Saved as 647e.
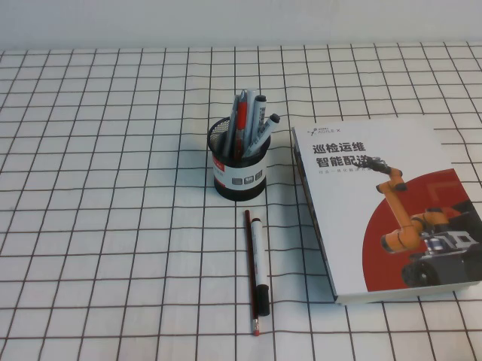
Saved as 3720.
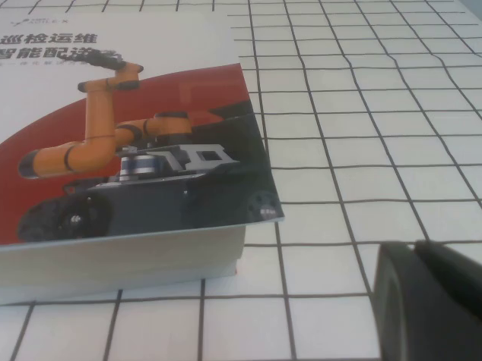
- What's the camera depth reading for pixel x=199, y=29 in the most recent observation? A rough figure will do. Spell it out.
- forty-two centimetres
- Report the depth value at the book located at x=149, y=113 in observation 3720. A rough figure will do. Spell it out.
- thirty-one centimetres
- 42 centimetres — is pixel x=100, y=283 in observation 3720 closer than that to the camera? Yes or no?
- yes
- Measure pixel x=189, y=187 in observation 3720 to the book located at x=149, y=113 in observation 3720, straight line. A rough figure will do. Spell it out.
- eight centimetres
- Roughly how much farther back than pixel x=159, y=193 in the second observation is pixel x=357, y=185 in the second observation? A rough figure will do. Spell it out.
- ten centimetres
